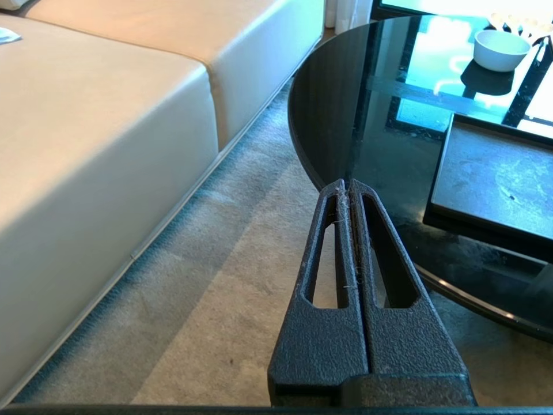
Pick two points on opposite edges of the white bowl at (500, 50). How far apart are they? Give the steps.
Real size ≈ 10.4 cm
Edge pixels: (474, 44), (523, 57)
Size in the image = √((523 - 474)² + (57 - 44)²) = 51 px
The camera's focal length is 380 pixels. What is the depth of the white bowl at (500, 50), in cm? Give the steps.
Depth = focal length · real size / size in the image = 380 · 10.4 / 51 = 77.5 cm
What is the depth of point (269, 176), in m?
1.193
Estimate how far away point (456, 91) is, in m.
0.748
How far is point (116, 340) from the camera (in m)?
0.817
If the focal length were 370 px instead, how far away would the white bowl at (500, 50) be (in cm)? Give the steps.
Depth = focal length · real size / size in the image = 370 · 10.4 / 51 = 75.5 cm
